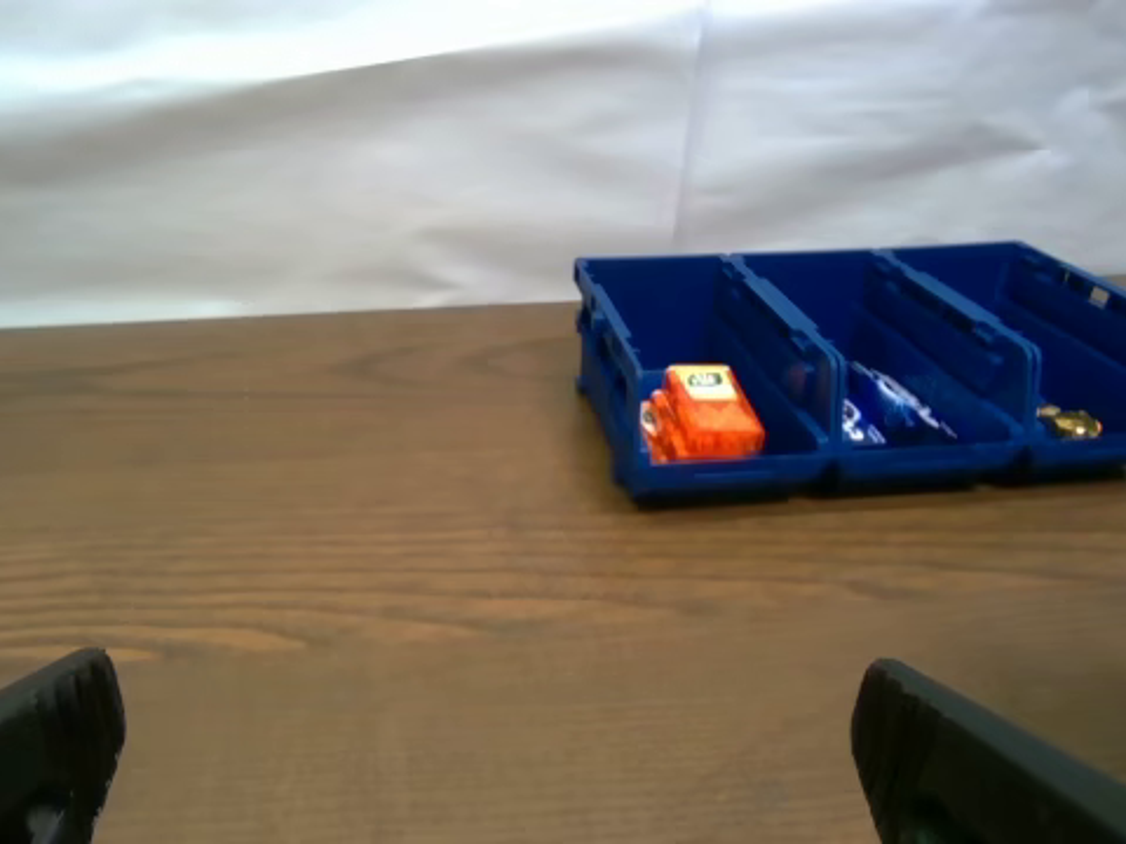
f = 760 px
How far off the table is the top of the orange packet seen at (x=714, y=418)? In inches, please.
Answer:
around 2 inches
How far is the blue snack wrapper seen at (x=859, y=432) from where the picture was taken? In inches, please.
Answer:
around 16 inches
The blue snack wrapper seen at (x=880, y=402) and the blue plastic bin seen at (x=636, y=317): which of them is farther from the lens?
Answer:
the blue plastic bin
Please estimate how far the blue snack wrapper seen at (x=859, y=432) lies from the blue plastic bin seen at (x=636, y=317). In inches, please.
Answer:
around 6 inches
